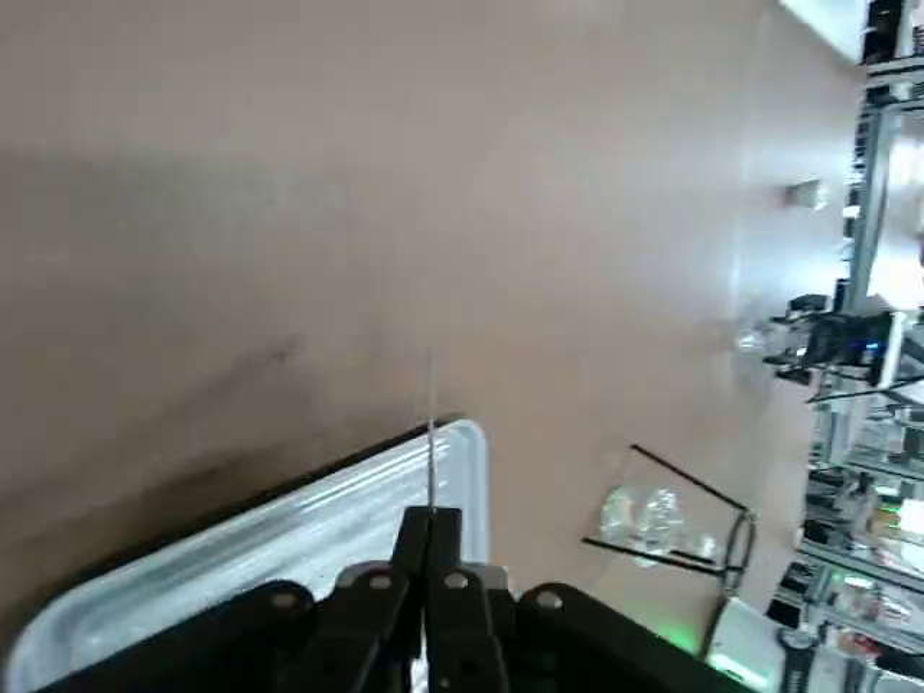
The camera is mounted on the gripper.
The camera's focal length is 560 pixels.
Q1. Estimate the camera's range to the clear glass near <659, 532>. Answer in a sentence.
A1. It's about 53.5 centimetres away.

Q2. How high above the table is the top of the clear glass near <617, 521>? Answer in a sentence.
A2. Its top is 2.7 centimetres up.

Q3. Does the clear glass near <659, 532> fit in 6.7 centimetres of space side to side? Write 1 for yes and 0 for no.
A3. 1

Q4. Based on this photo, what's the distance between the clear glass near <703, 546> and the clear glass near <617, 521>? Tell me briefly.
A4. approx 8.1 centimetres

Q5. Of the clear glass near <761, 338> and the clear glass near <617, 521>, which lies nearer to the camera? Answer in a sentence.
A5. The clear glass near <617, 521> is closer to the camera.

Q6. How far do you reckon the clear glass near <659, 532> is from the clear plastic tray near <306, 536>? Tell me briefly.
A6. Roughly 37.1 centimetres.

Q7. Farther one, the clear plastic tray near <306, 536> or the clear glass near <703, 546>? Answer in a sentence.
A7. That's the clear glass.

